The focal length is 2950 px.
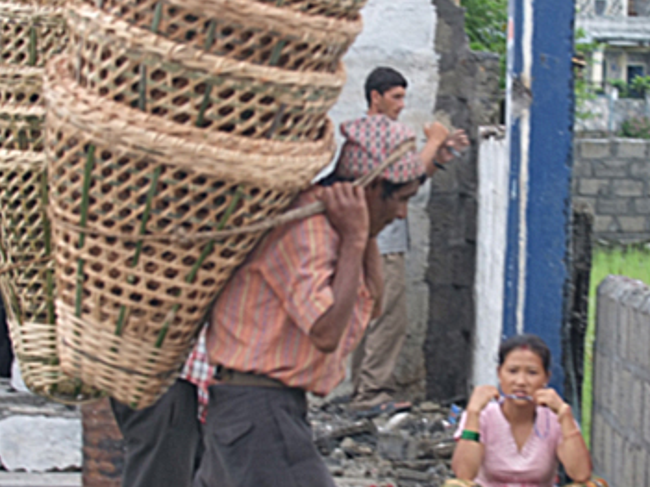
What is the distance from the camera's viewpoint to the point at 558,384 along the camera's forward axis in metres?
12.2

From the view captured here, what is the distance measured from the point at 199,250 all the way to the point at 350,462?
7.99m

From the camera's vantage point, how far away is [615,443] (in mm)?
11434

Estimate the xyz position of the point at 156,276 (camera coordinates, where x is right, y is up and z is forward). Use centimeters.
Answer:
(-37, -7, 657)

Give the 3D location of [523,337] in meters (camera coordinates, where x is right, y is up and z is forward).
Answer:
(0.68, -0.32, 10.11)

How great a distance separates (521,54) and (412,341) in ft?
18.1

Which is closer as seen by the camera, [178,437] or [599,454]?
[178,437]

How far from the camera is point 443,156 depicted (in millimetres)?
8071

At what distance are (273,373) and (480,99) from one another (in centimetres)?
1125

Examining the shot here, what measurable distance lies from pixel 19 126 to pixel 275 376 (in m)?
1.34

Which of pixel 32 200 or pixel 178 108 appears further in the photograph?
pixel 32 200

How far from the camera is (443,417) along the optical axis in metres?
16.0

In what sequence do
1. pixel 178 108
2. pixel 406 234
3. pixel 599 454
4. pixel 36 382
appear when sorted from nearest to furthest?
pixel 178 108
pixel 36 382
pixel 599 454
pixel 406 234

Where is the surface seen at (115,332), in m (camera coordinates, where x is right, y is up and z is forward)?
(-0.47, -0.20, 6.69)

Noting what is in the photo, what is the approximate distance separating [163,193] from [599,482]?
3722 millimetres

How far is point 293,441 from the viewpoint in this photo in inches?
275

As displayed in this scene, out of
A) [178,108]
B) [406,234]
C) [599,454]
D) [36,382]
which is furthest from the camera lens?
[406,234]

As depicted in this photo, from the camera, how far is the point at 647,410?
10.3 metres

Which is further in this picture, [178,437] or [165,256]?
[178,437]

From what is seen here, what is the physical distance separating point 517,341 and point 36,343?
9.47 ft

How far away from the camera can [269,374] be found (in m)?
6.96

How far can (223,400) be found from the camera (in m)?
7.06

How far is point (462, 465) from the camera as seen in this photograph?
9853mm
